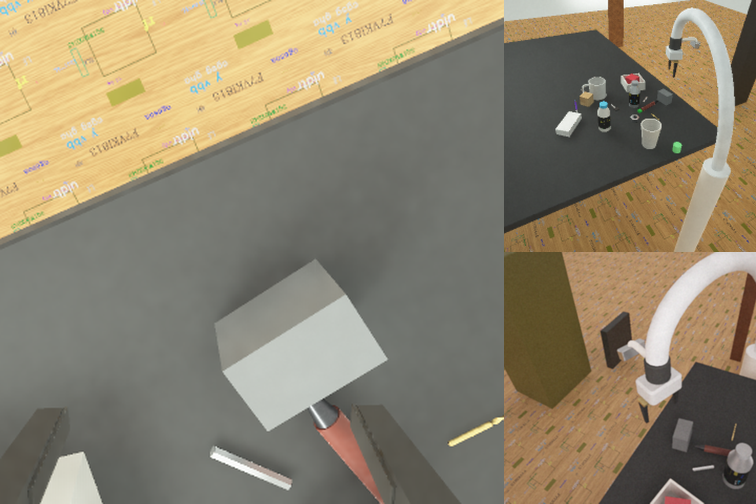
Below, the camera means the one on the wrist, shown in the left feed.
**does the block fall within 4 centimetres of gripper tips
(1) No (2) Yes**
1

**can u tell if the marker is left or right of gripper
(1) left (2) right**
2

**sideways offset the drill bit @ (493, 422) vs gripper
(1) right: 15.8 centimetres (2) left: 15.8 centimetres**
1

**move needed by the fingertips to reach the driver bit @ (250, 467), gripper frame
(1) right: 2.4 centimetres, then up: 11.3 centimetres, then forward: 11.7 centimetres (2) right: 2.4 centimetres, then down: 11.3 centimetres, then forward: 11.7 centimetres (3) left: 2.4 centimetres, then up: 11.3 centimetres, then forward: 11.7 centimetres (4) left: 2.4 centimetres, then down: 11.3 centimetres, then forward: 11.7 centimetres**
2

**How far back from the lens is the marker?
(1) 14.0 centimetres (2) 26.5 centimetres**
2

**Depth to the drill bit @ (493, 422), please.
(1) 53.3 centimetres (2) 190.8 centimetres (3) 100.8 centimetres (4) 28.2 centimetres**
4

